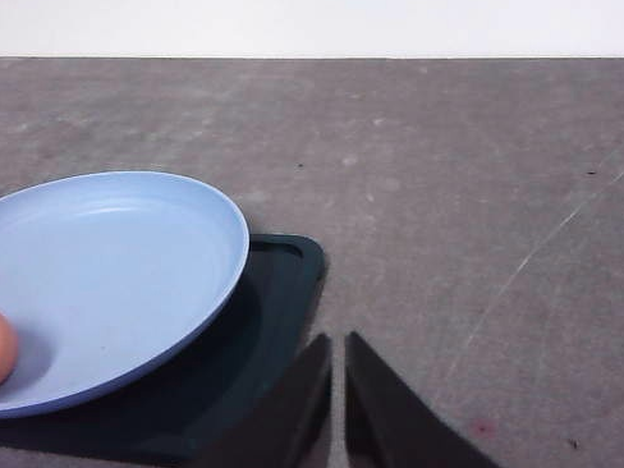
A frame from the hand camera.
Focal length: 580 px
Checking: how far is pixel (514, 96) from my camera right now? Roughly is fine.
57 cm
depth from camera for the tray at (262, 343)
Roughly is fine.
30 cm
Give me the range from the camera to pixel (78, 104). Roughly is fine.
62 cm
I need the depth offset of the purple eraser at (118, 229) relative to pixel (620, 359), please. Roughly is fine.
not visible
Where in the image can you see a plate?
(122, 258)
